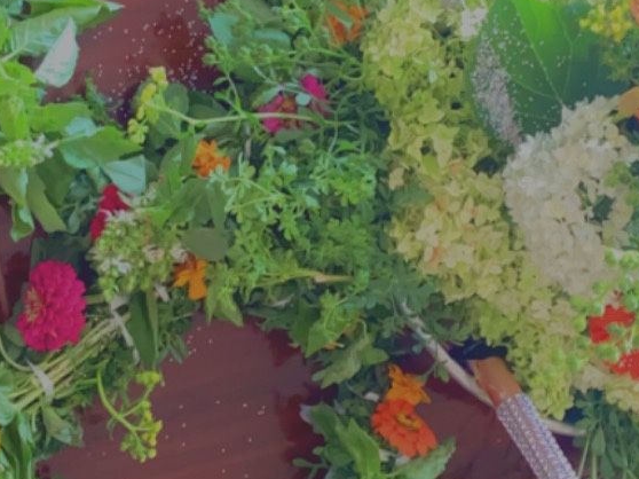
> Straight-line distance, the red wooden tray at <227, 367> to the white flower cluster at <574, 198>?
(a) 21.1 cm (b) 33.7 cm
b
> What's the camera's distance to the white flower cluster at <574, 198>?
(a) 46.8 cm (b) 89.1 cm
b
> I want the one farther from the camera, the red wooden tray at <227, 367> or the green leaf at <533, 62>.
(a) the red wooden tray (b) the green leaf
a
